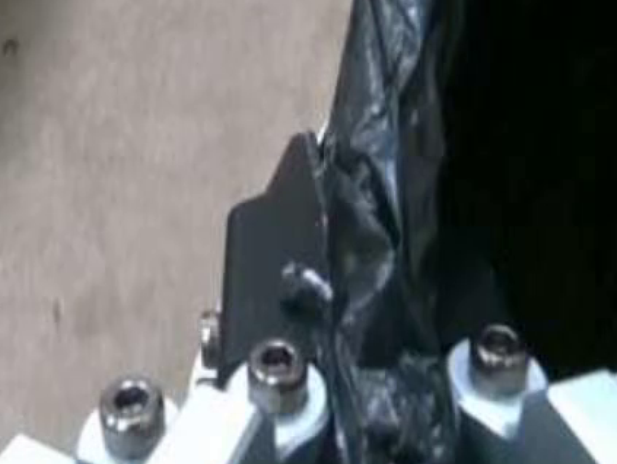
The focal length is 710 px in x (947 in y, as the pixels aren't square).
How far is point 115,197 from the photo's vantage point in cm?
58.2

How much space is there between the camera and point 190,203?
0.568 meters

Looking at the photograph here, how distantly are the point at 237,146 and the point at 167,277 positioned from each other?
0.105m

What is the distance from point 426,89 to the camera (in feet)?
0.388

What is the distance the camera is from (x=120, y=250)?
1.825 feet

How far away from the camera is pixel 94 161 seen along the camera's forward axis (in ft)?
1.975

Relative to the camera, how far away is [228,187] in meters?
0.572

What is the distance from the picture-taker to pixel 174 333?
51.4 cm

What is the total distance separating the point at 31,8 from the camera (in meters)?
0.709

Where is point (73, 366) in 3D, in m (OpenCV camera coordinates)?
(-0.174, 0.075, 0.518)

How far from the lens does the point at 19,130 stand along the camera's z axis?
630 mm

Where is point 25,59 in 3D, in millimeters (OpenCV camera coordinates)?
(-276, -126, 674)

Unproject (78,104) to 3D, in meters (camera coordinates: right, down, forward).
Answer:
(-0.210, -0.087, 0.635)
